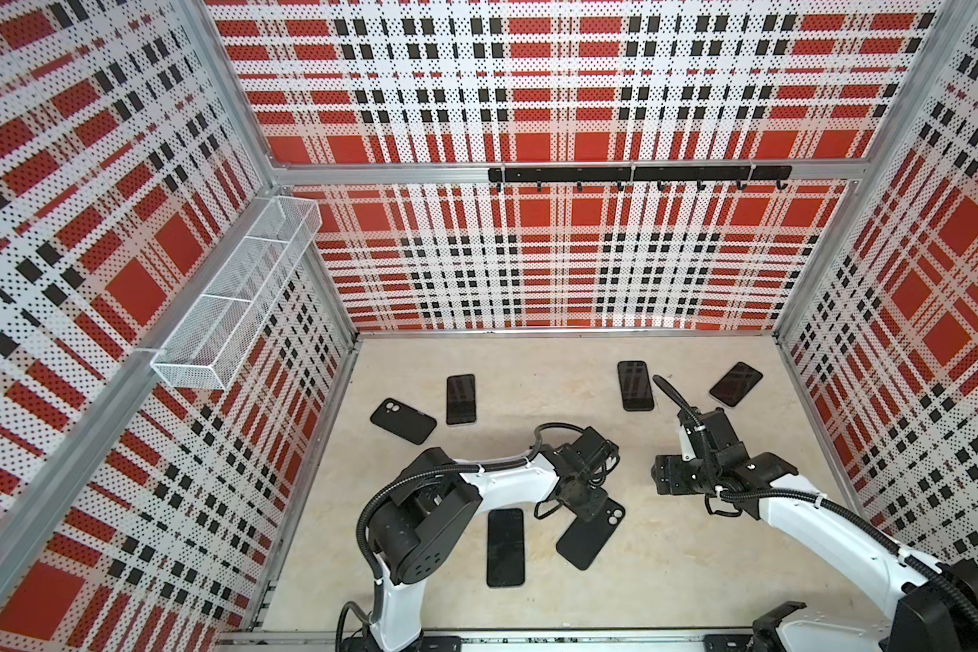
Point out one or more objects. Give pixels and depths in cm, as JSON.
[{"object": "black phone far left upright", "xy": [461, 399], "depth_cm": 121.8}, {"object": "black phone", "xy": [739, 382], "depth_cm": 115.7}, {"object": "black hook rail", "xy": [498, 176], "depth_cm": 89.5}, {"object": "black phone case", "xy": [396, 416], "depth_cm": 106.7}]
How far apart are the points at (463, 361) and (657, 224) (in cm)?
58.4
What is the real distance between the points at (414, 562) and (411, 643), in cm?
25.0
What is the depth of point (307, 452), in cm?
105.8
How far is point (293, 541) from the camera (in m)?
0.89
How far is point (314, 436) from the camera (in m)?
1.09
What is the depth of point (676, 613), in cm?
80.1
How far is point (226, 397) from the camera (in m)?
0.80
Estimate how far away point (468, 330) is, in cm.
129.1
